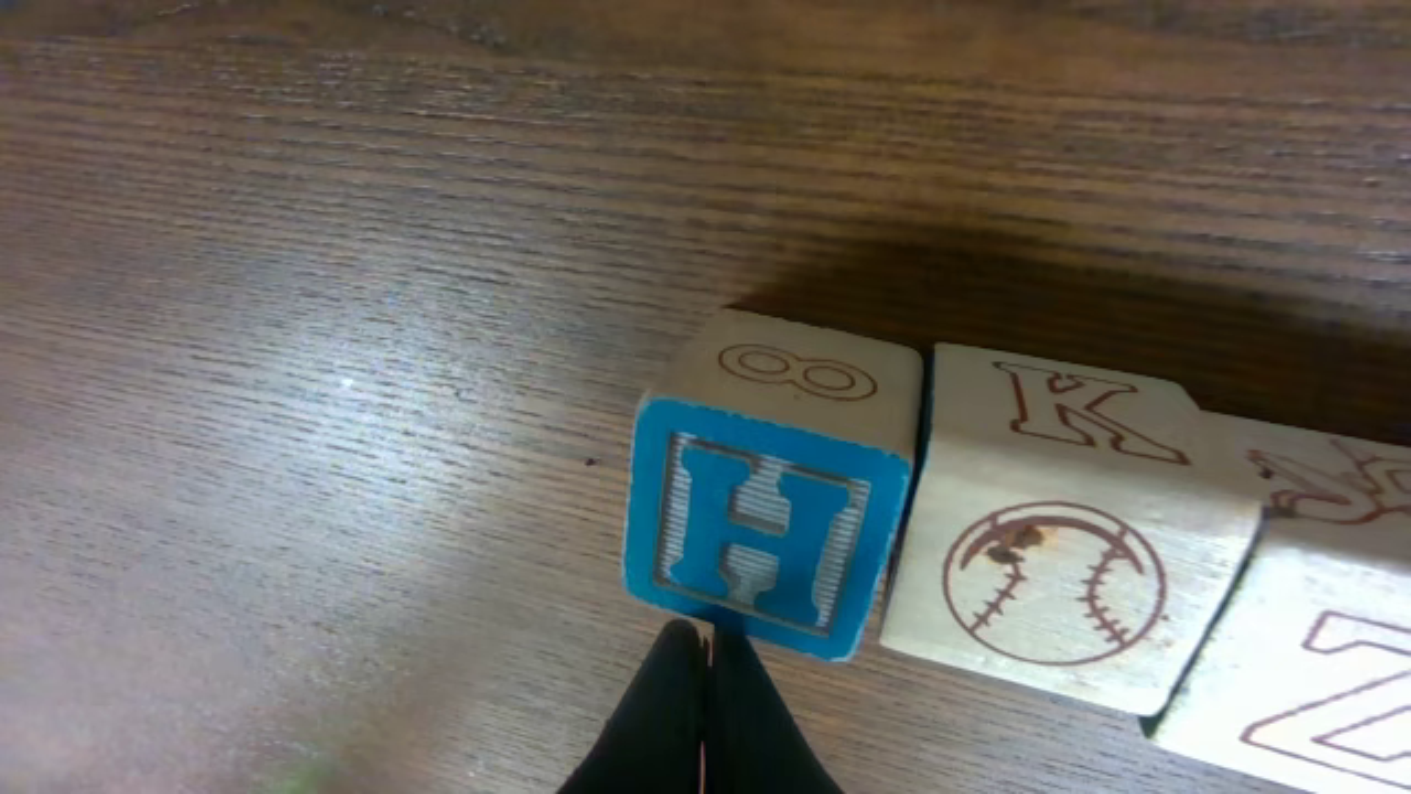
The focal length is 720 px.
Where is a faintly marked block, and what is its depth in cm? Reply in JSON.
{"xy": [781, 409], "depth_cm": 7.7}
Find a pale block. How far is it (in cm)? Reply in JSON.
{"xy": [1290, 706], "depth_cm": 7.1}
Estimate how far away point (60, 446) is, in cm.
17.1
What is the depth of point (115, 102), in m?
0.12
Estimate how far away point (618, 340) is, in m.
0.11
